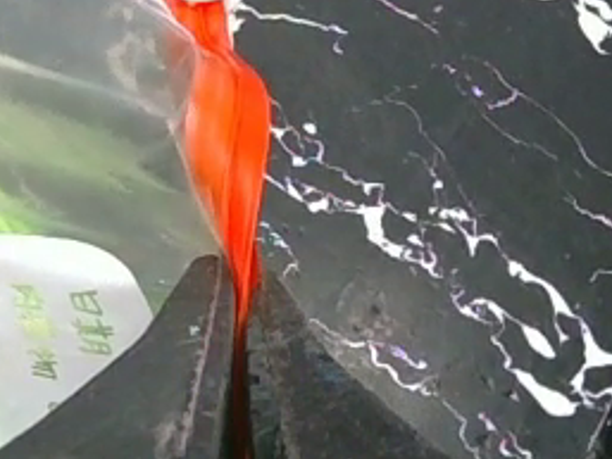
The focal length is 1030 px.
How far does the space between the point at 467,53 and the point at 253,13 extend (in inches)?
3.43

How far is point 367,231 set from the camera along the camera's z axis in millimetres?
359

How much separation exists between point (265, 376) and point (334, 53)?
28.3cm

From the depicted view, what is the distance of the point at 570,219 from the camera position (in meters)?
0.394

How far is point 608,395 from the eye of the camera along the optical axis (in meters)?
0.376

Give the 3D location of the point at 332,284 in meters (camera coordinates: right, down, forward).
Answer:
(0.008, 0.018, 0.349)

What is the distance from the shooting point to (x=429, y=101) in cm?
38.6

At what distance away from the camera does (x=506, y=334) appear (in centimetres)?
36.9

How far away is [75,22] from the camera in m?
0.342

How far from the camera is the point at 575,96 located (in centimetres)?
41.2

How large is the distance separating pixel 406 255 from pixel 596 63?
0.419ft

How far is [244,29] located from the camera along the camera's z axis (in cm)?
36.6

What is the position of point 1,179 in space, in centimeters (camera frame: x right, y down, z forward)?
(-9.8, -1.6, 32.6)

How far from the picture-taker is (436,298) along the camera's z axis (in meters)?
0.362

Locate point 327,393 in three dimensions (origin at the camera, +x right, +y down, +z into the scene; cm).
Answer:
(0.2, 1.6, 10.0)
